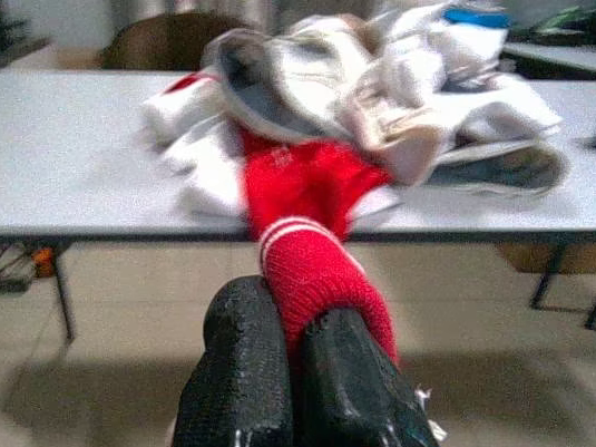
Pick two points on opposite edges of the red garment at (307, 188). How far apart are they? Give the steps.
Physical size: about 10.5 cm
Edges: (246, 187), (367, 190)
Apparent size = sqrt((367 - 246)^2 + (190 - 187)^2) = 121 px
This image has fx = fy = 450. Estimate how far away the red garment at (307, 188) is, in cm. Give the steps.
Distance = focal length * physical size / apparent size = 450 * 10.5 / 121 = 39.0 cm
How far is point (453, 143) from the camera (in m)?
0.429
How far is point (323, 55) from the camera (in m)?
0.490
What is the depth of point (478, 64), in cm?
48.4
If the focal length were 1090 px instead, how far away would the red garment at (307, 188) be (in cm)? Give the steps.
Distance = focal length * physical size / apparent size = 1090 * 10.5 / 121 = 94.6 cm
